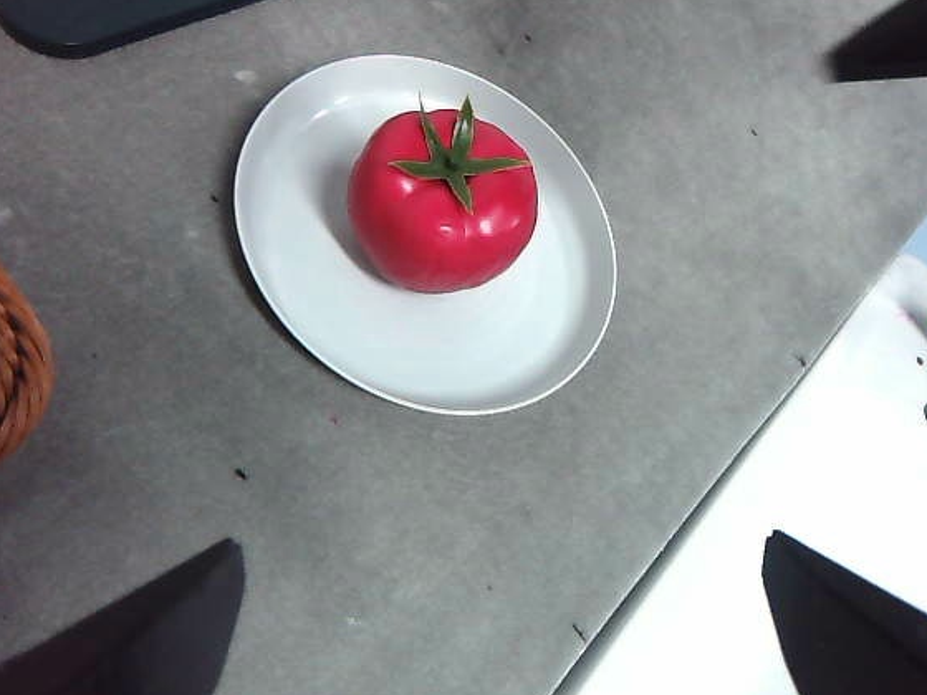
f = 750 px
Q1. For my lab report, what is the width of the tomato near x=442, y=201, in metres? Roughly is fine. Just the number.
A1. 0.08

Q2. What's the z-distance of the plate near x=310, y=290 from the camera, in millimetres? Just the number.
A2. 326

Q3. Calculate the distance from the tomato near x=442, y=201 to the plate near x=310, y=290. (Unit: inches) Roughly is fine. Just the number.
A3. 3

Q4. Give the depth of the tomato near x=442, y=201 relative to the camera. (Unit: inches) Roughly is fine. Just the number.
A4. 12

